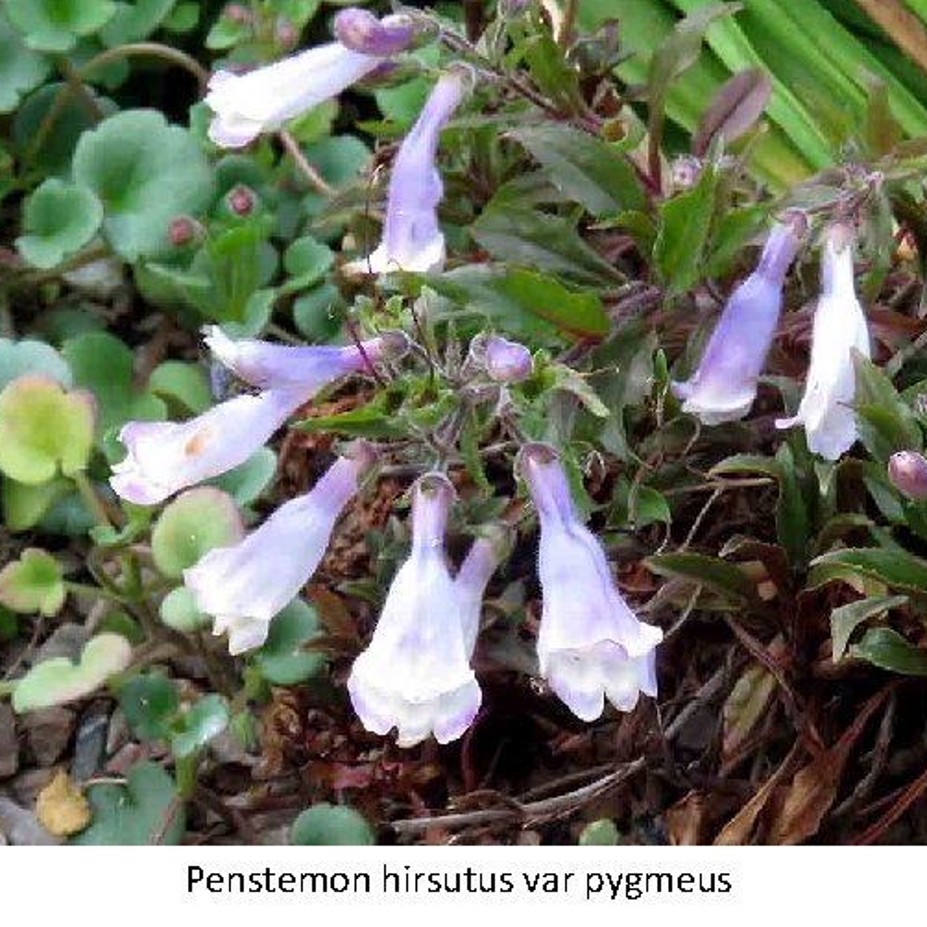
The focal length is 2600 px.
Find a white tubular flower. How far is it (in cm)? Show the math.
Pixel: (582, 606)
Edge pixels: (534, 444), (615, 706)
Size in the image = √((615 - 534)² + (706 - 444)²) = 274 px
Real size ≈ 2.5 cm
Depth = focal length · real size / size in the image = 2600 · 2.5 / 274 = 23.7 cm
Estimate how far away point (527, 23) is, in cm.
26.5
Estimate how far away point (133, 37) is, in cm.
33.4
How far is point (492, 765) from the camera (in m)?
0.28
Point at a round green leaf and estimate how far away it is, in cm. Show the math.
Pixel: (143, 178)
Edge pixels: (124, 111), (163, 253)
Size in the image = √((163 - 124)² + (253 - 111)²) = 147 px
Real size ≈ 1.8 cm
Depth = focal length · real size / size in the image = 2600 · 1.8 / 147 = 31.8 cm
